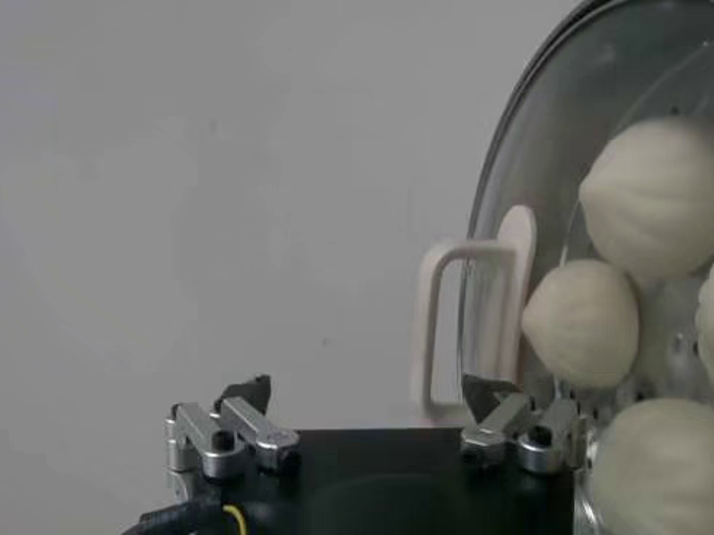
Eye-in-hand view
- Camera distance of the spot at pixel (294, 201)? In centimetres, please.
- 51.2 cm.
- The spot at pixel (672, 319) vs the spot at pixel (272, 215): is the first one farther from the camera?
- No.
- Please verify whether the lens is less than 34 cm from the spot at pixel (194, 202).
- No.
